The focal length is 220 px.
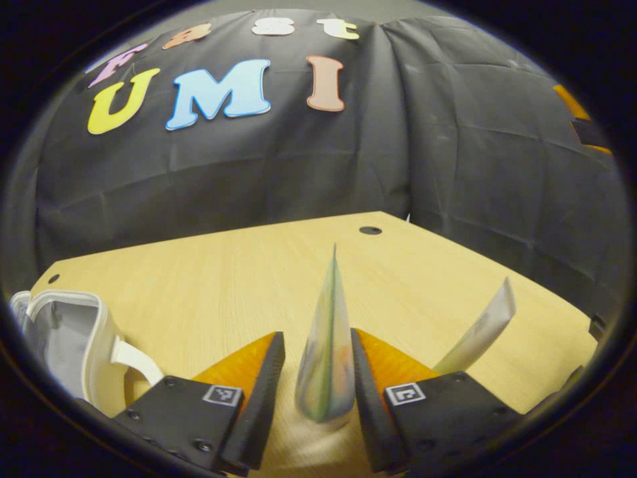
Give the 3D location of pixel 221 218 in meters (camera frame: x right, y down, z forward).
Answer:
(-0.360, -0.090, 0.723)

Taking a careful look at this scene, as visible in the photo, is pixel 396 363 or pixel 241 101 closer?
pixel 396 363

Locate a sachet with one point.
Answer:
[325, 352]

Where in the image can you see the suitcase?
(66, 342)

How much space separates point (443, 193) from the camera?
72.3 centimetres

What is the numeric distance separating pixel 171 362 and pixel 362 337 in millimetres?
217

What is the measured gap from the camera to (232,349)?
0.19 meters

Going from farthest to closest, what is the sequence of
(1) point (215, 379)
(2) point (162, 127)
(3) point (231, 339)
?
(2) point (162, 127) → (3) point (231, 339) → (1) point (215, 379)

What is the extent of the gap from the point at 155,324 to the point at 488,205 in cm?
94.1

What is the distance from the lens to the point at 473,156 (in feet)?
1.86

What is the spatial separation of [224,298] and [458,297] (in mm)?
360

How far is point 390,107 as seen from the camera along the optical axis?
0.77m

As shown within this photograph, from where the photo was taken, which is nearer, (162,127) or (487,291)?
(487,291)

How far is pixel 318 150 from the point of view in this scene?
78.1cm

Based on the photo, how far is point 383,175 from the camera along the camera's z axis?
2.904 feet

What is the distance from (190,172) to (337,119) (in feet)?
2.10

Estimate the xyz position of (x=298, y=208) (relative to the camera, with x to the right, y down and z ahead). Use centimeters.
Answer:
(-7.8, -13.7, 82.5)

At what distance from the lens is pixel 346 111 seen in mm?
756

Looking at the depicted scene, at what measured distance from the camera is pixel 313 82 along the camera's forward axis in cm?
66.2
